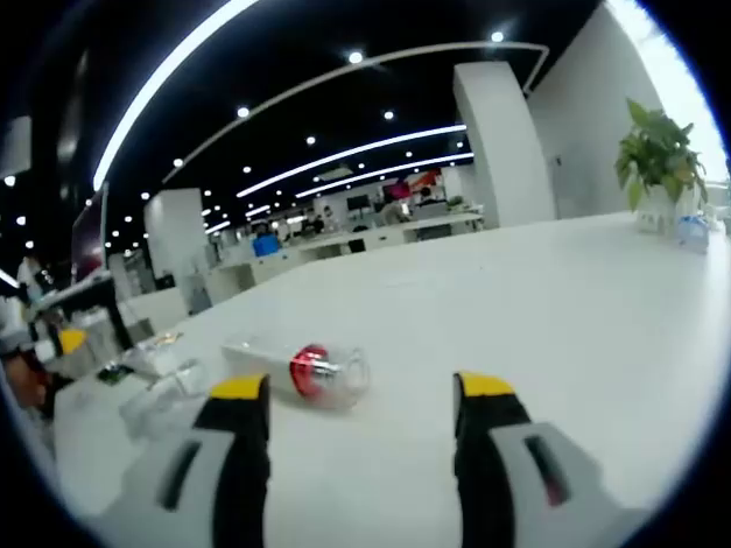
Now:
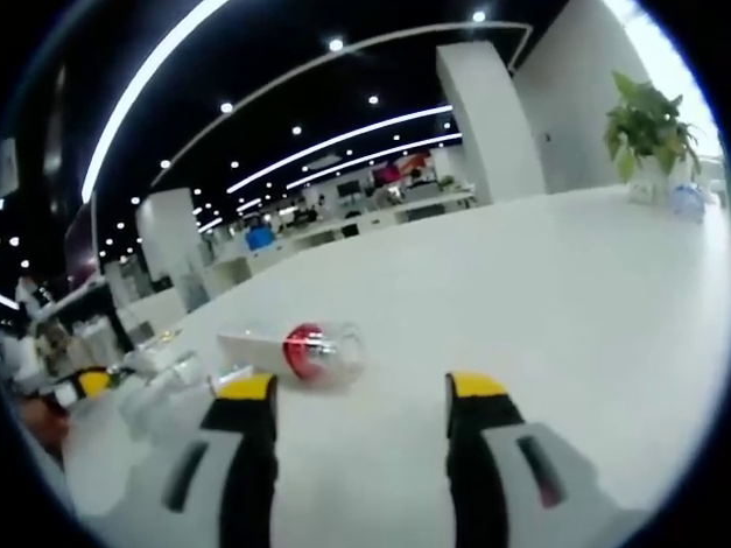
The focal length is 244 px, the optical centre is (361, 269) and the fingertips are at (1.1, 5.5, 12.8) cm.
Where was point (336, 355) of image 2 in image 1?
[341, 378]
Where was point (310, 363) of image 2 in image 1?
[315, 383]
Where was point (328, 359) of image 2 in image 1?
[332, 381]
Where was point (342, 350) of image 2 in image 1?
[347, 374]
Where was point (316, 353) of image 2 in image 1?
[322, 375]
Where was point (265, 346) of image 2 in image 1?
[271, 364]
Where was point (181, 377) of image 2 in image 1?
[183, 385]
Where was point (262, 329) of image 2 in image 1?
[267, 343]
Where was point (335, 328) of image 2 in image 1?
[342, 352]
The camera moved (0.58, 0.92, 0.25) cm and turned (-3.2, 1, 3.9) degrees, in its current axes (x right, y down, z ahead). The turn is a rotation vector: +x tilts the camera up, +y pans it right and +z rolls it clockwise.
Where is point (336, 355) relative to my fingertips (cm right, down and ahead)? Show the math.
In image 1: (341, 378)
Lens distortion: small
Without the rotation = (341, 378) rotated by (3.2, -1, -3.9) degrees = (344, 363)
Disparity in x = 344 - 336 = 8 px, too small to triangulate
Depth ~ 16.0 cm
Right of the camera ~ -1.8 cm
Down from the camera ~ 6.0 cm
Offset = (right, down, depth) - fingertips = (-1.8, 6.0, 16.0) - (1.1, 5.5, 12.8) = (-2.9, 0.5, 3.2) cm
If I closed now, would that point be between the fingertips? no
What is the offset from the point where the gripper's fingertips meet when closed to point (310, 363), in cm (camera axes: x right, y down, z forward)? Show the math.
In image 1: (315, 383)
Lens distortion: small
Without the rotation = (315, 383) rotated by (3.2, -1, -3.9) degrees = (319, 370)
Disparity in x = 319 - 310 = 9 px, too small to triangulate
Depth ~ 16.3 cm
Right of the camera ~ -3.7 cm
Down from the camera ~ 6.7 cm
Offset = (right, down, depth) - fingertips = (-3.7, 6.7, 16.3) - (1.1, 5.5, 12.8) = (-4.8, 1.2, 3.5) cm
If I closed now, would that point be between the fingertips? no
